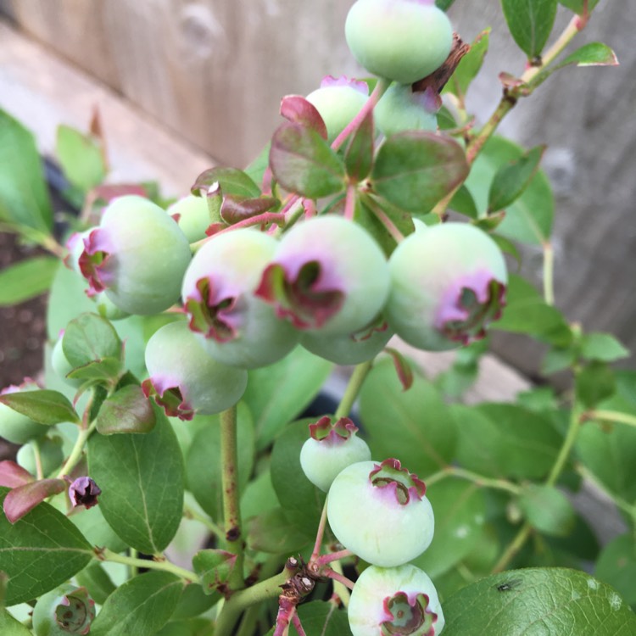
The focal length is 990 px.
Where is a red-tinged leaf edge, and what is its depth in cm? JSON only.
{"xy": [30, 497], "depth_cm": 12.0}
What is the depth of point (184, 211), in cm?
12.0
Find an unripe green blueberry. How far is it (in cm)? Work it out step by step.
Pixel: (236, 300)
Opposite edges: (219, 234), (253, 368)
Apparent size = √((253 - 219)² + (368 - 234)²) = 138 px
Physical size ≈ 1.3 cm
Depth = focal length · physical size / apparent size = 990 · 1.3 / 138 = 9.3 cm
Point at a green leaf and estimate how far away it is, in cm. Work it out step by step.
Pixel: (139, 485)
Opposite edges: (131, 434), (151, 553)
Apparent size = √((151 - 131)² + (553 - 434)²) = 121 px
Physical size ≈ 1.6 cm
Depth = focal length · physical size / apparent size = 990 · 1.6 / 121 = 13.1 cm
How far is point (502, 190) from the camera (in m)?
0.160
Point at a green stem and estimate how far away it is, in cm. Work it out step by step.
Pixel: (231, 493)
Opposite edges: (227, 410), (236, 588)
Apparent size = √((236 - 227)² + (588 - 410)²) = 178 px
Physical size ≈ 2.3 cm
Depth = focal length · physical size / apparent size = 990 · 2.3 / 178 = 12.8 cm
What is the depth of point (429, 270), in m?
0.093
